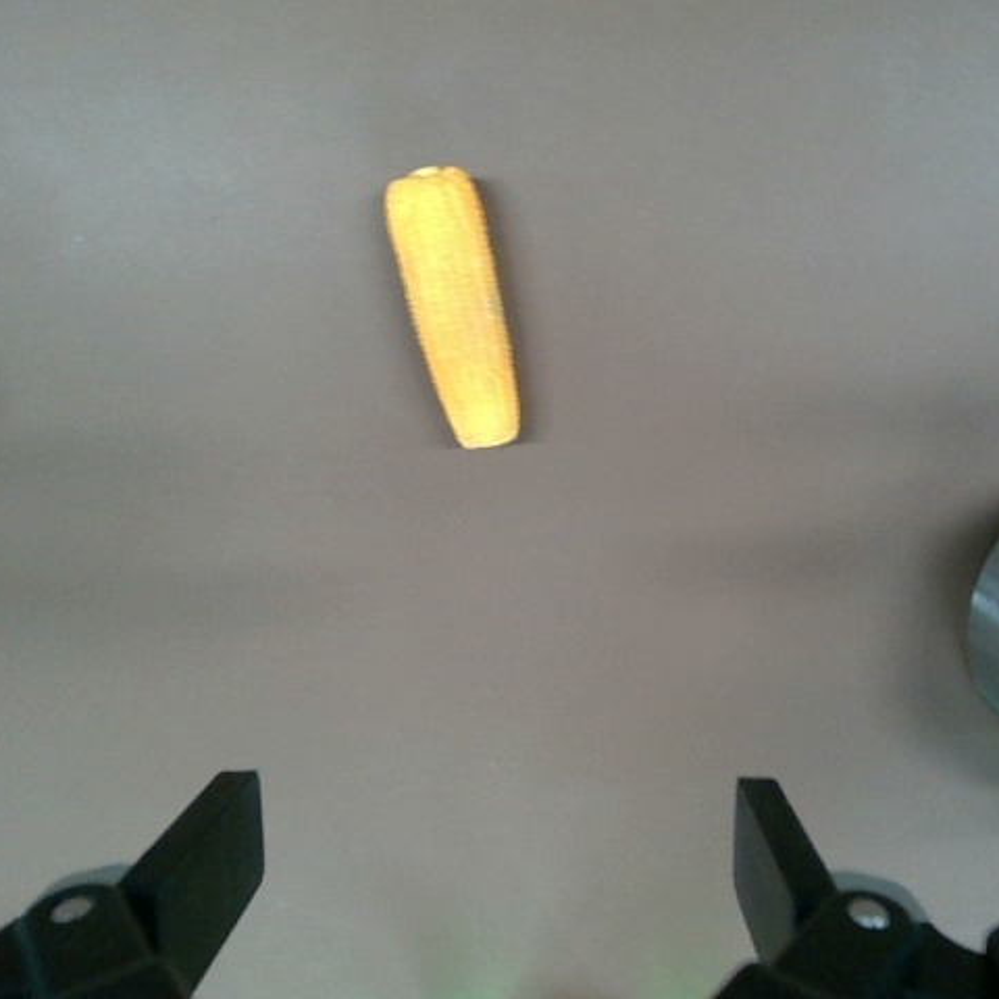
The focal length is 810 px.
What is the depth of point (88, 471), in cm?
50.9
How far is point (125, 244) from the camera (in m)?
0.47
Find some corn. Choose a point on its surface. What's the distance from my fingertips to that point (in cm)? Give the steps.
Where the fingertips would meet: pixel (506, 796), depth ≈ 16.4 cm
Corn: pixel (436, 213), depth ≈ 42.0 cm
Forward = object depth - fingertip depth = 42.0 - 16.4 = 25.6 cm
Right of the fingertips ≈ -5.3 cm
Down from the fingertips ≈ -21.1 cm
Straight-line distance = sqrt(forward^2 + right^2 + down^2) = sqrt(25.6^2 + (-5.3)^2 + (-21.1)^2) = 33.6 cm
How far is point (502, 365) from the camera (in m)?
0.45
